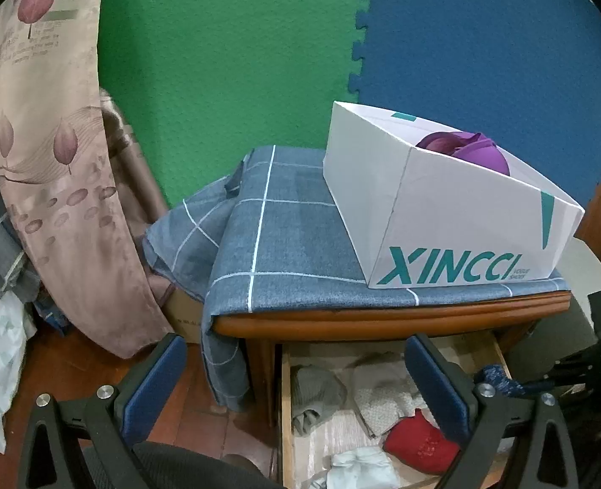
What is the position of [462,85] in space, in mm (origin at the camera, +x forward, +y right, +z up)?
(421, 363, 364)

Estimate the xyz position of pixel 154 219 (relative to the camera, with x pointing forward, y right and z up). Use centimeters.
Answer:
(56.6, -35.9, 6.5)

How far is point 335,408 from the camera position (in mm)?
299

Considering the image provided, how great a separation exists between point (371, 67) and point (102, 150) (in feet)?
1.884

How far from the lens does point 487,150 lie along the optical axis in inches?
8.67

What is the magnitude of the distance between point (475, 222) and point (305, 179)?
0.244 meters

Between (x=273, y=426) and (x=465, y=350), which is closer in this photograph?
(x=465, y=350)

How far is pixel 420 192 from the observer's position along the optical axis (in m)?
0.151

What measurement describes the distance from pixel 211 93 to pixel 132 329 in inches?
22.73

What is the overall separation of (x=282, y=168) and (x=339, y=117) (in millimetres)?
135

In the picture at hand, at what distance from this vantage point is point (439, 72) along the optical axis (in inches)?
16.34

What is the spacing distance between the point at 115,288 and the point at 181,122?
0.406 m

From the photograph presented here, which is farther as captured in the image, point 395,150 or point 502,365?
point 502,365

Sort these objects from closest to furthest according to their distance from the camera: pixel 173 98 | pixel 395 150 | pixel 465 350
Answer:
pixel 395 150, pixel 465 350, pixel 173 98

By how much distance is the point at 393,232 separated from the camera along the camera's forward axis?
169 mm

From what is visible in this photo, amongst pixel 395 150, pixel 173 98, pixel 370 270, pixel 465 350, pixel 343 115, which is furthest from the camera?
pixel 173 98

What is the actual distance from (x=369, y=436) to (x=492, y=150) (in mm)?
396

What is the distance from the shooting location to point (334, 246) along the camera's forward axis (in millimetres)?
242

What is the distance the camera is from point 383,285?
0.653 feet

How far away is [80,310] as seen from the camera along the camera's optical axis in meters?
0.413

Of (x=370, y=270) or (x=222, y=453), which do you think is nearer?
(x=370, y=270)

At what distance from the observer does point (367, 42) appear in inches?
15.78

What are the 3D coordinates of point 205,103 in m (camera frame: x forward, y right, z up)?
(0.496, -0.211, 0.321)
